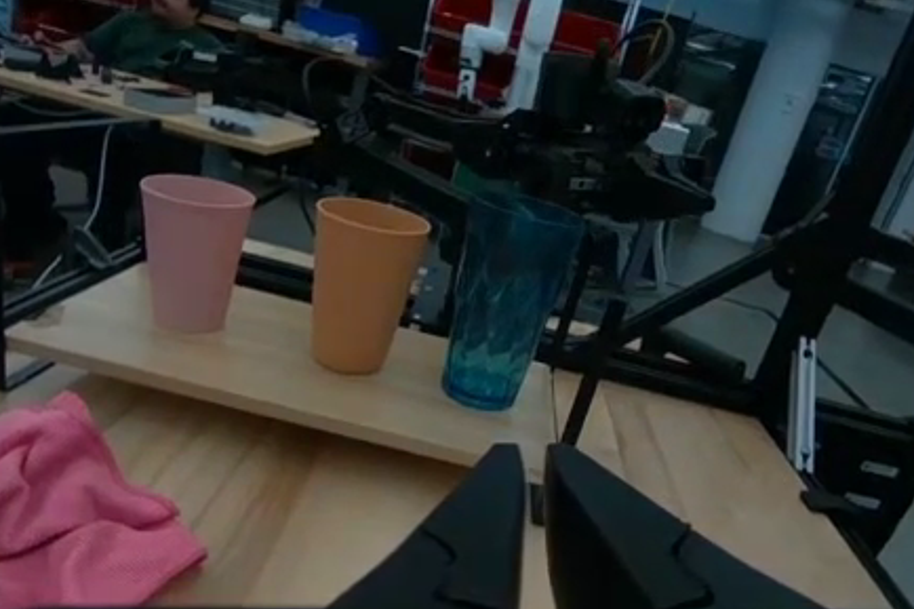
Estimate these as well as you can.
Moving the pink cup at pixel <194, 207> toward the orange-brown cup at pixel <367, 232>: is that a move to the left or to the right in this view?
=> right
Can you tell me if the pink cup at pixel <194, 207> is narrow enough for a gripper that opens to 8.3 cm? Reply YES or NO.
=> YES
Check this for me: is the orange-brown cup at pixel <367, 232> narrower than 10 cm? Reply YES or NO.
=> YES
